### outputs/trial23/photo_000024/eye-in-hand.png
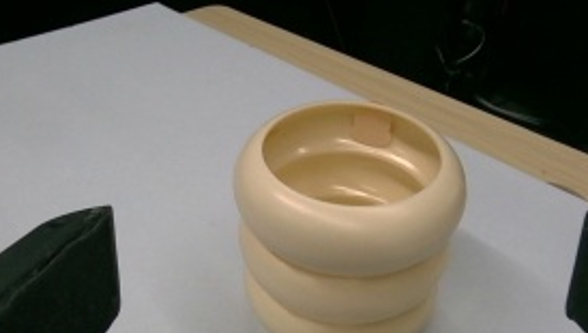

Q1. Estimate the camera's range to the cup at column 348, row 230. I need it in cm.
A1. 17.7 cm

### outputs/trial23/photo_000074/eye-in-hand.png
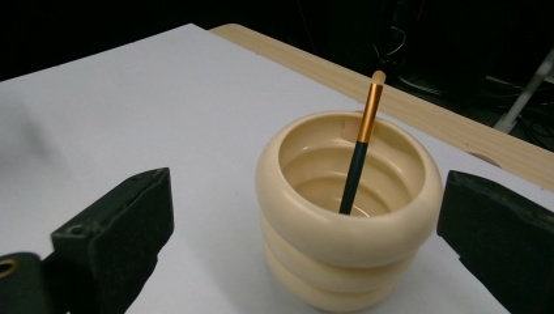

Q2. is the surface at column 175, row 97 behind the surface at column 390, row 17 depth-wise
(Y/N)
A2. N

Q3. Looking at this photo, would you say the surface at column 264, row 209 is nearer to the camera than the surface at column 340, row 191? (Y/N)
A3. Y

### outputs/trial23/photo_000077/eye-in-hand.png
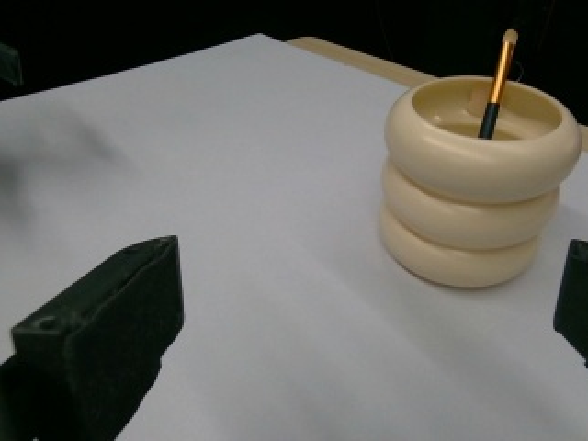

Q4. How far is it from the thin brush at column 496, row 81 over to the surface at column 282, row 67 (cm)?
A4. 36.6 cm

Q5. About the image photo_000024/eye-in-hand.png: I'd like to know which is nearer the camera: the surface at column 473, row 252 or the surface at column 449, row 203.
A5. the surface at column 449, row 203

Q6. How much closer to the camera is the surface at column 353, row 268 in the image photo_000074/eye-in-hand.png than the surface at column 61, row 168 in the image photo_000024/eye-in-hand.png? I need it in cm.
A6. 21.1 cm

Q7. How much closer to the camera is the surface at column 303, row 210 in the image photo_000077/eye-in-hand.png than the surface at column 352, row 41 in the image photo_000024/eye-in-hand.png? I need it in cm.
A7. 120.7 cm

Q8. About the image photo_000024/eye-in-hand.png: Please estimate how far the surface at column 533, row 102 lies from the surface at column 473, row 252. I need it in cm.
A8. 142.2 cm

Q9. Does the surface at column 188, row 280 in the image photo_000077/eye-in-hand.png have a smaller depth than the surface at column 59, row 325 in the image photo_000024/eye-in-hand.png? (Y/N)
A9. N

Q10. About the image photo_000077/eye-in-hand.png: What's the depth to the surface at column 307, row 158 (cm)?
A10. 36.2 cm

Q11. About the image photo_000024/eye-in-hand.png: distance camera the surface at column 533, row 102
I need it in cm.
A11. 151.5 cm

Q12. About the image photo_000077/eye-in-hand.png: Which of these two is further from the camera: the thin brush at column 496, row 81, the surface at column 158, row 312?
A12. the thin brush at column 496, row 81

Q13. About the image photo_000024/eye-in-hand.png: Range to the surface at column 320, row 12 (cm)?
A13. 148.3 cm

